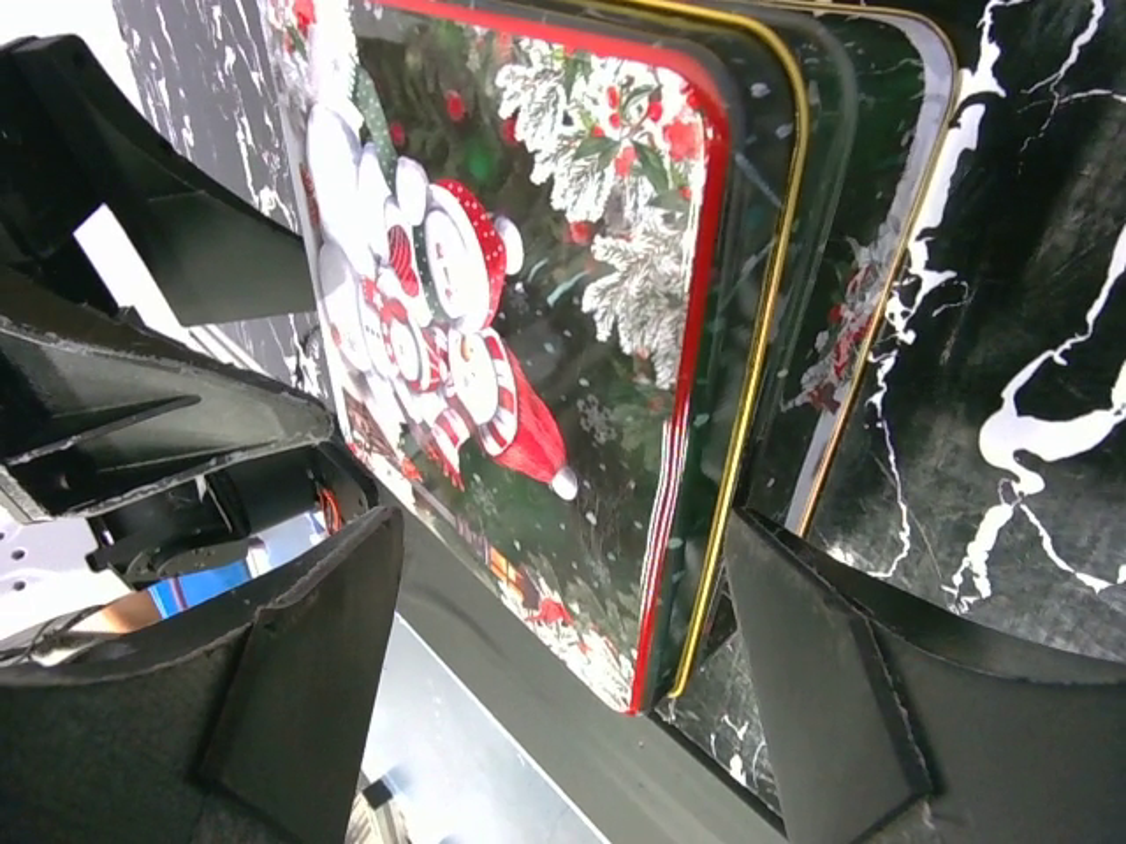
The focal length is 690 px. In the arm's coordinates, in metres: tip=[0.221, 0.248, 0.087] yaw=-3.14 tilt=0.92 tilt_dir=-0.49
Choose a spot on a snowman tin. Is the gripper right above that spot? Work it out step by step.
Snowman tin: at (530, 255)
Where the gripper would land: (590, 504)
Offset right in the picture ≈ -0.013 m
Offset up in the picture ≈ 0.054 m
Picture right, in the arm's axes = (cos(yaw), sin(yaw)) = (cos(-3.14), sin(-3.14)) = (-1.000, -0.002)
Picture up, in the arm's axes = (-sin(yaw), cos(yaw)) = (0.002, -1.000)
Move = offset right · picture right + offset up · picture up = -0.013 · (-1.000, -0.002) + 0.054 · (0.002, -1.000) = (0.013, -0.054) m
Goal = tip + move = (0.221, 0.248) + (0.013, -0.054) = (0.234, 0.194) m
Length of the move = √(0.013² + (-0.054)²) = 0.056 m
Lined up (within 0.02 m)? 0.056 ≥ 0.02, so no
